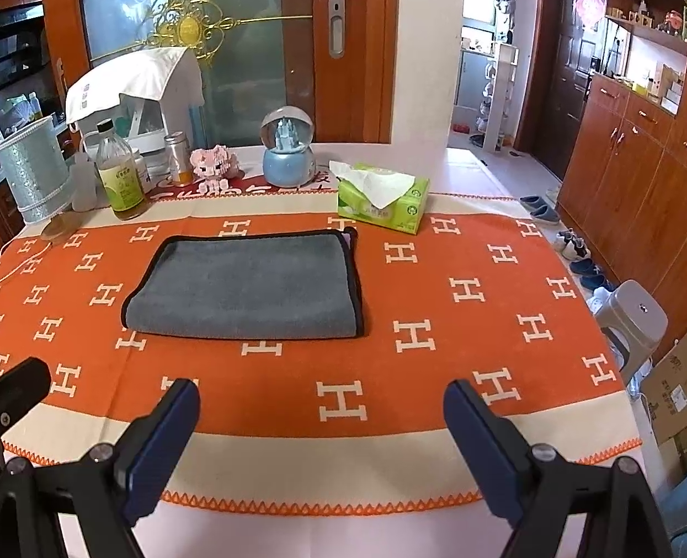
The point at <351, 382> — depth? approximately 14 inches
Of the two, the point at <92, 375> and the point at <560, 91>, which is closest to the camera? the point at <92, 375>
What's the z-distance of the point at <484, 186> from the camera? approximately 27 inches
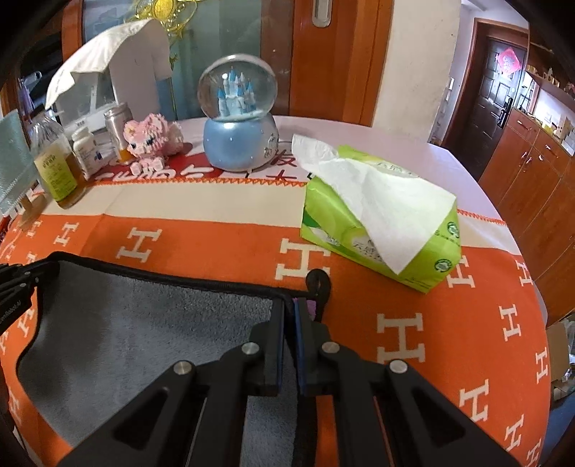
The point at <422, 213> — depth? approximately 6 inches
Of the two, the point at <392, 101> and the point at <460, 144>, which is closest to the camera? the point at <392, 101>
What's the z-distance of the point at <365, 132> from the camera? approximately 16 inches
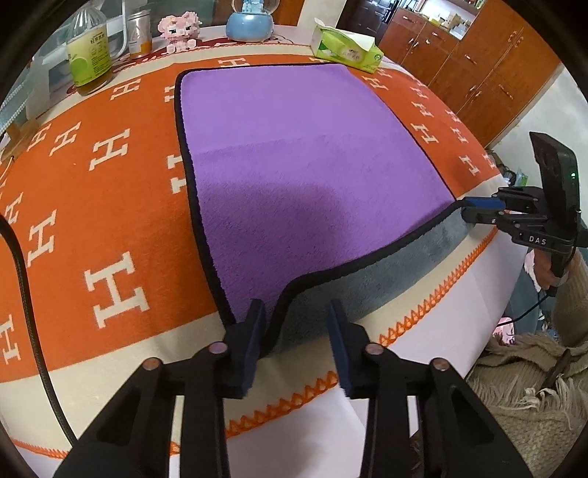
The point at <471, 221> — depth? approximately 8 inches
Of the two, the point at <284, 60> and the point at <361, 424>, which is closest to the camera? the point at <361, 424>
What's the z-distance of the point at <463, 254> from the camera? approximately 8 inches
